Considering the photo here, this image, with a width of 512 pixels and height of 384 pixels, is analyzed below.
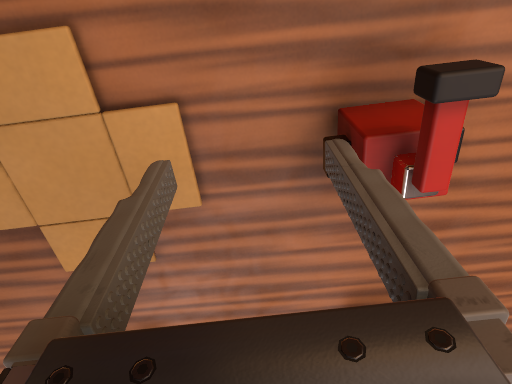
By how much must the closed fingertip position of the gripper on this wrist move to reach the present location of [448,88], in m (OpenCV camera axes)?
(0.077, -0.024, -0.049)

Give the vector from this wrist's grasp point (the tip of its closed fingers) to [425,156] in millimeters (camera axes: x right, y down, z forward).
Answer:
(81, -1, -25)

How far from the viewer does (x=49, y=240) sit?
251 mm

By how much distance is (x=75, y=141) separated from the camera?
210 mm

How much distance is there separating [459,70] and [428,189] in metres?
0.056

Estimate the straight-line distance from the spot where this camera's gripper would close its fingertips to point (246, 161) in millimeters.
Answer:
62

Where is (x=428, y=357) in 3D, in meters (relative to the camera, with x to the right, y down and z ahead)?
(0.028, 0.027, 0.052)

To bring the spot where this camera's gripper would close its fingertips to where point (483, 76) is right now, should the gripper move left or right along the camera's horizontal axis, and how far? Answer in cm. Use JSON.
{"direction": "right", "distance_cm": 8.9}

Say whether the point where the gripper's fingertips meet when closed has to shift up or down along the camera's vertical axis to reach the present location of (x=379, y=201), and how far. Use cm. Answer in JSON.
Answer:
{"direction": "down", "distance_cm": 1.8}

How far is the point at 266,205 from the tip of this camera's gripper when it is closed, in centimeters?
8.6

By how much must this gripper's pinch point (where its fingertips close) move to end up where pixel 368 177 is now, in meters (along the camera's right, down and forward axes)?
(0.048, 0.009, -0.045)

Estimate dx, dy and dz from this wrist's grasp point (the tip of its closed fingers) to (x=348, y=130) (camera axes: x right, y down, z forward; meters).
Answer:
(0.060, -0.023, 0.024)

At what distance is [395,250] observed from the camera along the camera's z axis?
0.290 feet

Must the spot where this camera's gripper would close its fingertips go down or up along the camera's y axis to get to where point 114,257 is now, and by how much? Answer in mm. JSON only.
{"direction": "down", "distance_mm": 36}

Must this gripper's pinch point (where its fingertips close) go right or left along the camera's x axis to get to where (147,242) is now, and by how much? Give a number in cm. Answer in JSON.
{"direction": "left", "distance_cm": 3.8}

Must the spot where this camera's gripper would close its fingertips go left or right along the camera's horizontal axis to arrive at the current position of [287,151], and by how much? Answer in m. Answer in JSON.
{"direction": "right", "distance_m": 0.026}

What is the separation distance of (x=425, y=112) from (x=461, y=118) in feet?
0.046

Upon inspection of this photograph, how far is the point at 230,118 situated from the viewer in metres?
0.212

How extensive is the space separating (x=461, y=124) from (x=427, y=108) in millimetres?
15

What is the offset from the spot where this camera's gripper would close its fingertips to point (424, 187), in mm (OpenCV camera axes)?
(84, 13, -18)
